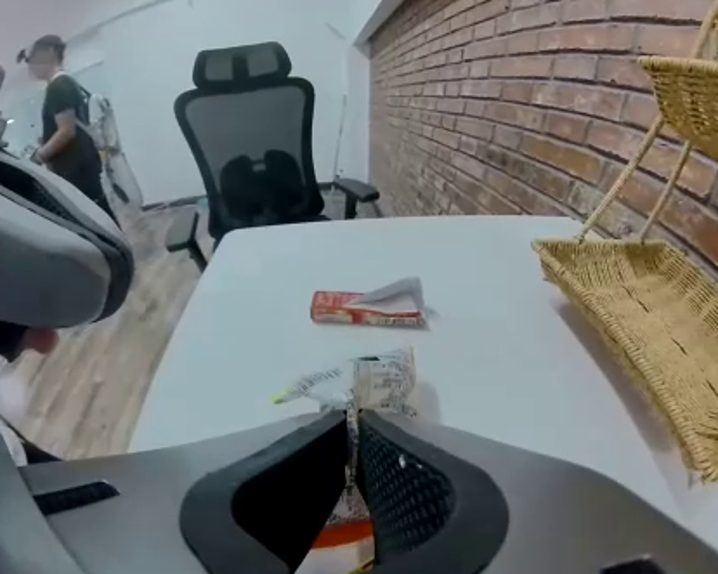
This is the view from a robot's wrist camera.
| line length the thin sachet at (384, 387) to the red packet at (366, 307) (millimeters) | 91 |
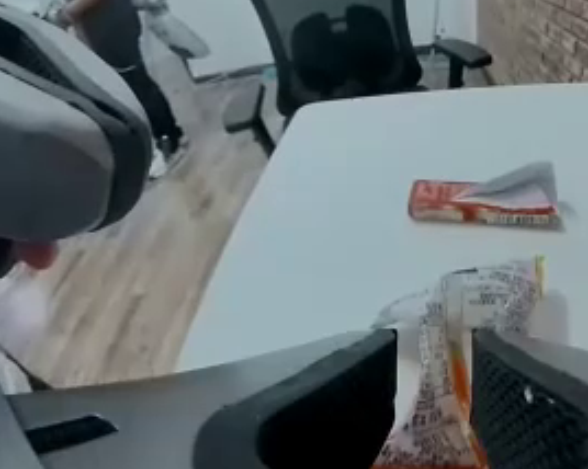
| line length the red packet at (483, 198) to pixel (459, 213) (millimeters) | 17 |
